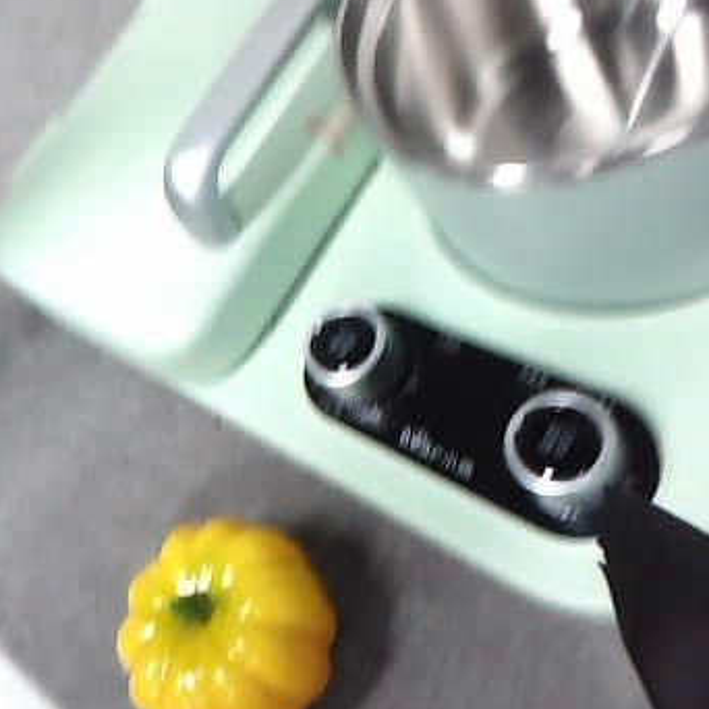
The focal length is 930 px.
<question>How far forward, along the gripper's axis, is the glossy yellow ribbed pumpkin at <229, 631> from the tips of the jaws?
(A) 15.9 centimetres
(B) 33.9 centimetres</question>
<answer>A</answer>
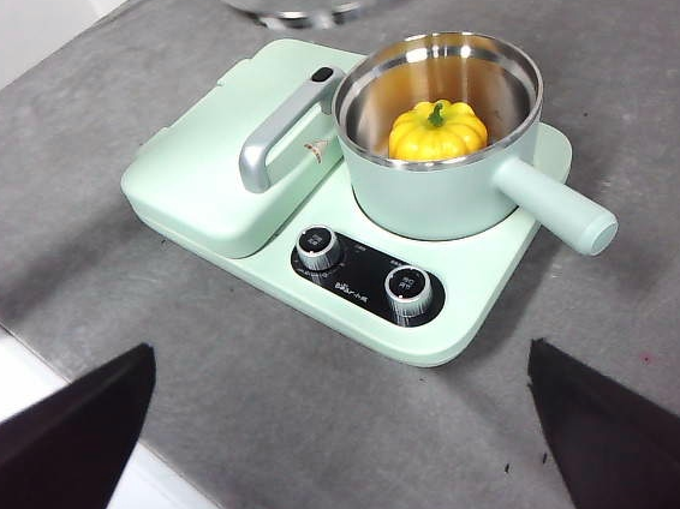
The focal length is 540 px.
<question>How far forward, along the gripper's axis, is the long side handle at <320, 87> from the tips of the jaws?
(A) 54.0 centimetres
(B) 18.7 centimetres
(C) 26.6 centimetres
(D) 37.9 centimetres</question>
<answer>D</answer>
